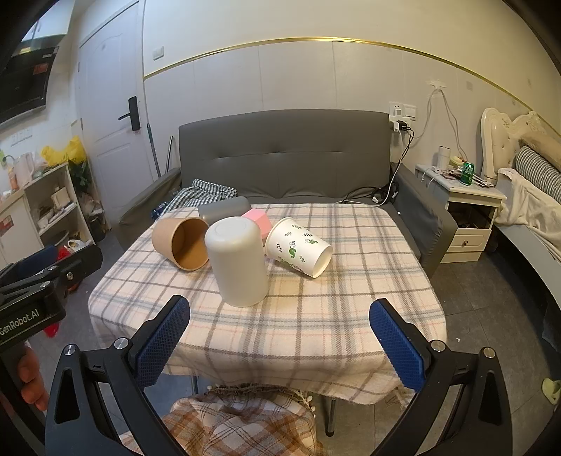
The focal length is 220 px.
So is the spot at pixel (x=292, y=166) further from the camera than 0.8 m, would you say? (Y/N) Y
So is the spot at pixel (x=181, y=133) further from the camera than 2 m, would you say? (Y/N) N
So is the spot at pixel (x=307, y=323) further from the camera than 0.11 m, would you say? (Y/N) Y
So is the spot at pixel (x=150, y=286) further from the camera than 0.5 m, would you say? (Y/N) N
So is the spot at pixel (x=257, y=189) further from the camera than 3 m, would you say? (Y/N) N
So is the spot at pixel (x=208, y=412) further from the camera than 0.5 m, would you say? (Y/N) N
